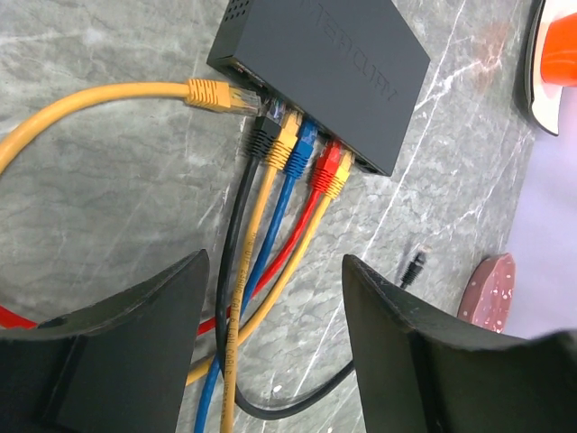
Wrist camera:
### Before I do anything, I need to know how wide the yellow plug at (213, 95) is.
The true width of the yellow plug at (213, 95) is 14 mm.

### From this vantage point, how far off is the yellow plug at (213, 95)?
The distance between the lens and the yellow plug at (213, 95) is 173 mm.

